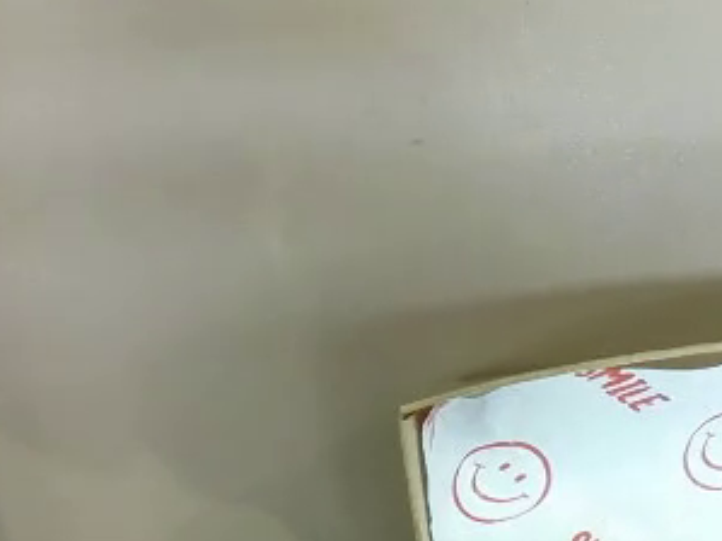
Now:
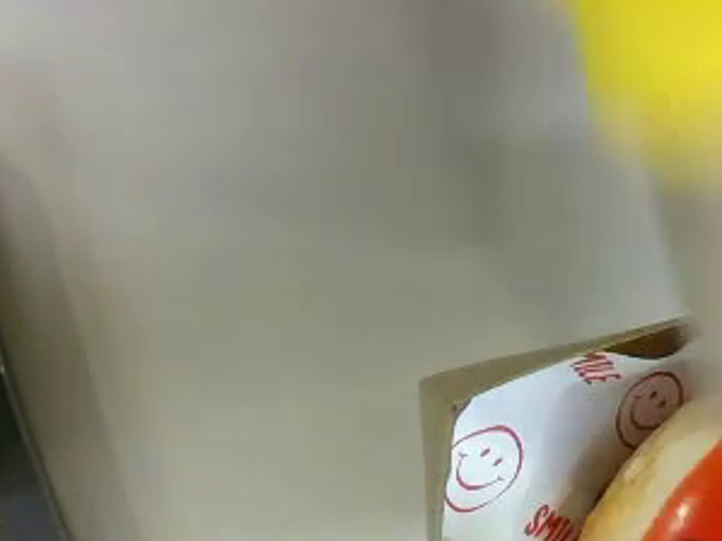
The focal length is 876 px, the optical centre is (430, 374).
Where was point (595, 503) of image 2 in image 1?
moved
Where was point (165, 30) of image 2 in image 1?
out of view
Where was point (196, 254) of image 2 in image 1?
out of view
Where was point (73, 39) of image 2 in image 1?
out of view
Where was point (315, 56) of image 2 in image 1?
out of view
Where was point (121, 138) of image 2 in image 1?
out of view
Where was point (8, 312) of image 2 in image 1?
out of view
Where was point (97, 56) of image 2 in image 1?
out of view
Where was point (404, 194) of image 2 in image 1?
out of view
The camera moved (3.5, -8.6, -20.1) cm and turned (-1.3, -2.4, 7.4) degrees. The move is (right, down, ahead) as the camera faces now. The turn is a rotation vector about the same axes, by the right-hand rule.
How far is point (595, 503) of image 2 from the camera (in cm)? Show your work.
Match in image 1: it moved, so can't triangulate
Depth by eye ≈ 15.9 cm
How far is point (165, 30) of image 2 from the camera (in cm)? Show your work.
Match in image 1: out of view, so can't triangulate
Depth by eye ≈ 27.5 cm
